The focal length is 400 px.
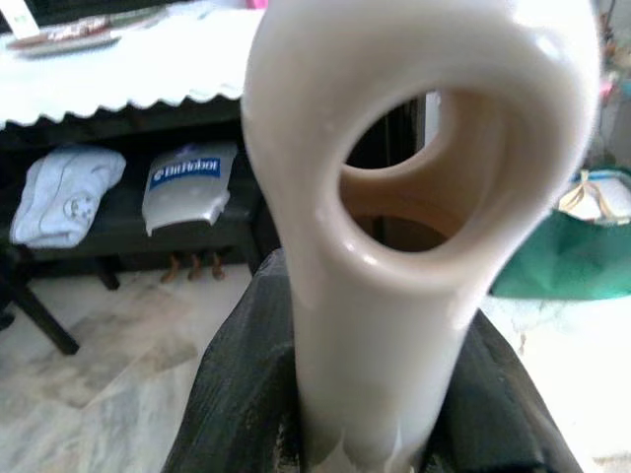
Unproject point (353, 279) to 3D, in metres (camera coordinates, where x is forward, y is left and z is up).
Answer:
(0.056, -0.005, -0.007)

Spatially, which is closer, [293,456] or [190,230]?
[293,456]

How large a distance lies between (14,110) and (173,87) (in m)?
0.304

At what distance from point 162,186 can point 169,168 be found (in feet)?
0.159

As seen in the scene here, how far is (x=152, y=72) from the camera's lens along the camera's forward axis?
64.4cm

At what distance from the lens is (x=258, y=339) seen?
2.47 inches

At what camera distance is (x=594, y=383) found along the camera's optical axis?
0.821 metres

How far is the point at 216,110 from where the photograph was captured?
2.233ft

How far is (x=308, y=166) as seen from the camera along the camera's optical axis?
0.053m

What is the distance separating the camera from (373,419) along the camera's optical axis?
57 millimetres

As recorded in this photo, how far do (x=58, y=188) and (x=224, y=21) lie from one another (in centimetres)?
47.3

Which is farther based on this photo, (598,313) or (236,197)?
(598,313)

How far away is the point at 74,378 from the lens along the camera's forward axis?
1032mm

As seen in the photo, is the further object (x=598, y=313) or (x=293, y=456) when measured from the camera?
(x=598, y=313)

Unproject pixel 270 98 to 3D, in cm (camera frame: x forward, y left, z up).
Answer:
(5.2, 0.6, 1.8)

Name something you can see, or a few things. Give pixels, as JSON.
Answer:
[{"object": "brush handle", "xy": [414, 186]}]

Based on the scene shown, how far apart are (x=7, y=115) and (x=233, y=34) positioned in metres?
0.446

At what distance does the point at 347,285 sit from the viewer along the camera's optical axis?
0.056m
